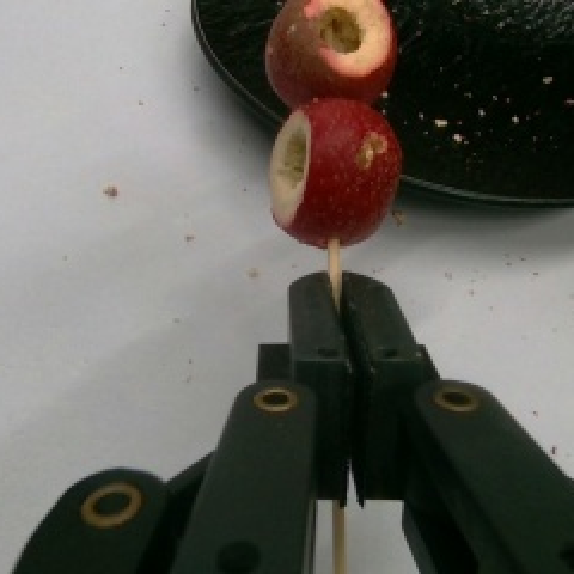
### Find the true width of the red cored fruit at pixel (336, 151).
I'd estimate 23 mm.

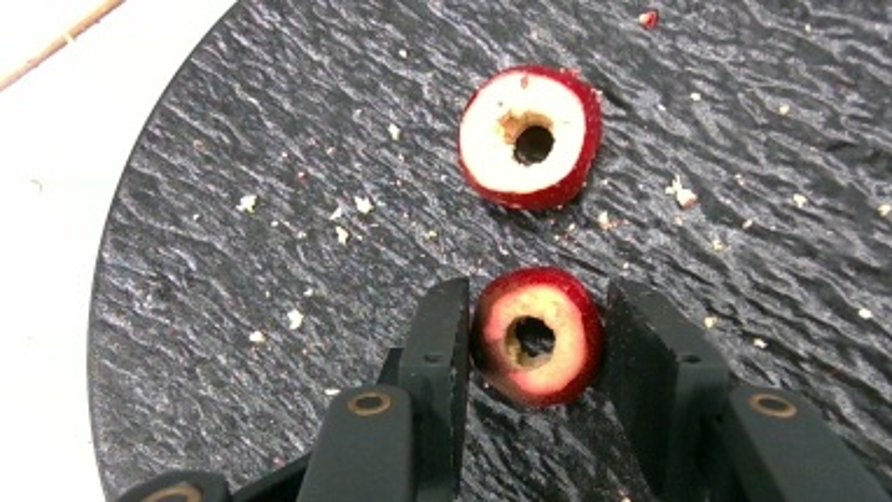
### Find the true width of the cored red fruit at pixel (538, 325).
I'd estimate 22 mm.

